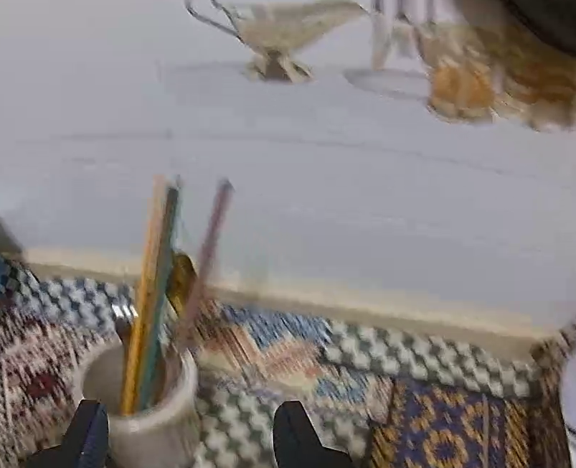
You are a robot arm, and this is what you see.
farthest of the spot at x=484, y=339 and the spot at x=183, y=284 - The spot at x=484, y=339.
cup in frame - Yes.
Euclidean the spot at x=107, y=135–the spot at x=180, y=177 - 8.0 centimetres.
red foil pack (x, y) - Not in this picture.
